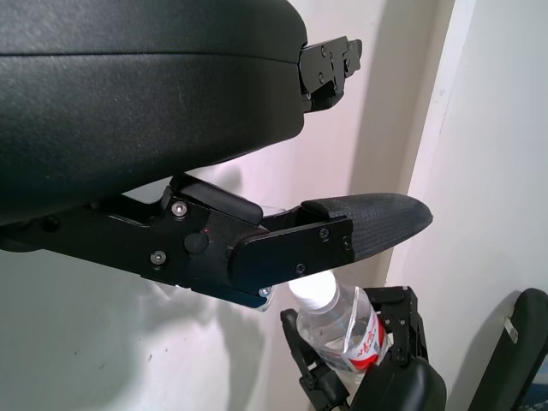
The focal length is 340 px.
depth offset pixel (30,367) relative to pixel (306,248) - 1.5 inches
estimated depth of pixel (288,384) - 29.6 inches
est. distance pixel (161,307) to pixel (30,367) - 4.5 inches
pixel (161,307) camera distance - 10.1 inches
